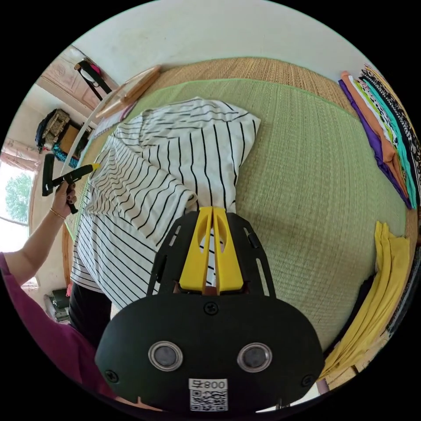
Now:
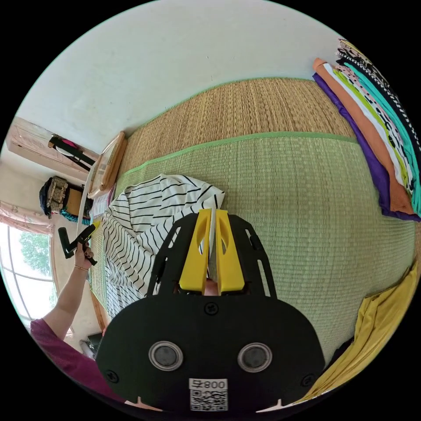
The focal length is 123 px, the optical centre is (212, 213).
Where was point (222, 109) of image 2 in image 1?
[267, 69]
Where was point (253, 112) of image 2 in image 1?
[290, 78]
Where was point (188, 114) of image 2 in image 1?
[236, 64]
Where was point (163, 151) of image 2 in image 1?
[208, 77]
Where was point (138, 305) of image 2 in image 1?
on the gripper
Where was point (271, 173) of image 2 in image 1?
[300, 105]
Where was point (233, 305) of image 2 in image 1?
on the gripper
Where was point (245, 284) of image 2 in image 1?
on the gripper
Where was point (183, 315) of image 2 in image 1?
on the gripper
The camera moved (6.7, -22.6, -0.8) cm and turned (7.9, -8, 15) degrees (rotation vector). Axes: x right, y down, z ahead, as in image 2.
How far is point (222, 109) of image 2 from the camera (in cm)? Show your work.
Same point in image 1: (267, 69)
Lens distortion: too large to triangulate
Depth by eye ≈ 27.9 cm
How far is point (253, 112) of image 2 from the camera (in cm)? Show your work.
Same point in image 1: (290, 78)
Lens distortion: too large to triangulate
Depth by eye ≈ 23.6 cm
